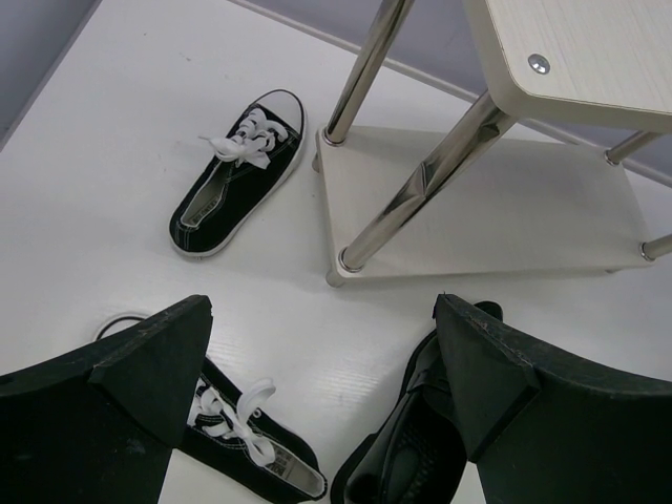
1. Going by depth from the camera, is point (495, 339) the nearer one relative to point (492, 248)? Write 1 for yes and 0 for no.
1
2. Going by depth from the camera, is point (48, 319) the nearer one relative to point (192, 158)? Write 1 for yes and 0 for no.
1
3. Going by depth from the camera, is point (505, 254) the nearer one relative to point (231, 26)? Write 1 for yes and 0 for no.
1
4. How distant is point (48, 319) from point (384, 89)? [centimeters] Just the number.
53.3
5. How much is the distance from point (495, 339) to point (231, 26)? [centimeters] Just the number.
63.7
